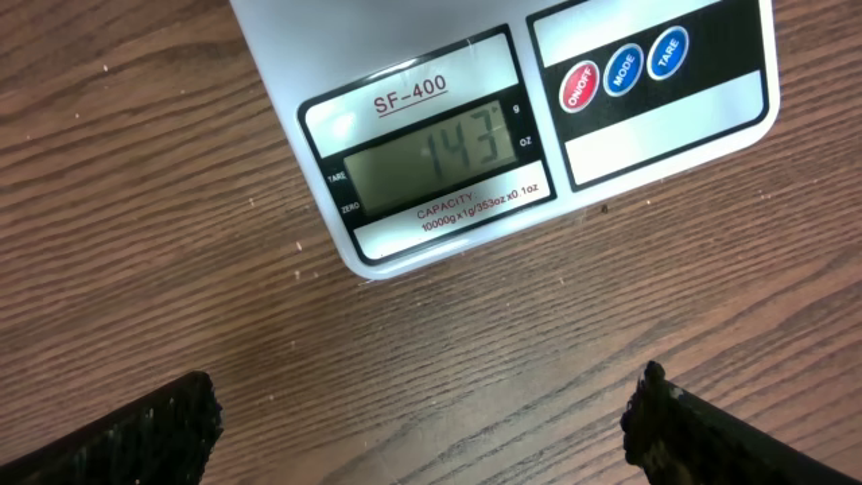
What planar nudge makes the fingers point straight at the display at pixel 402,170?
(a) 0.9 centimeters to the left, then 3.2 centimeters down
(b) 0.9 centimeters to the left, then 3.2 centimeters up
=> (b) 0.9 centimeters to the left, then 3.2 centimeters up
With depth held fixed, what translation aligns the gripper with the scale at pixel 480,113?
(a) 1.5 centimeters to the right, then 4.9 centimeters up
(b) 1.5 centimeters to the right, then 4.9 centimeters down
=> (a) 1.5 centimeters to the right, then 4.9 centimeters up
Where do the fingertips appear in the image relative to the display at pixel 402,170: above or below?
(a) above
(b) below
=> (b) below
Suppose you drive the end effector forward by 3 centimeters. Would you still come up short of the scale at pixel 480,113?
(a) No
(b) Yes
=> (b) Yes
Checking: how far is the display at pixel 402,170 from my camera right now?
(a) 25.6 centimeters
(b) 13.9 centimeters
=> (b) 13.9 centimeters
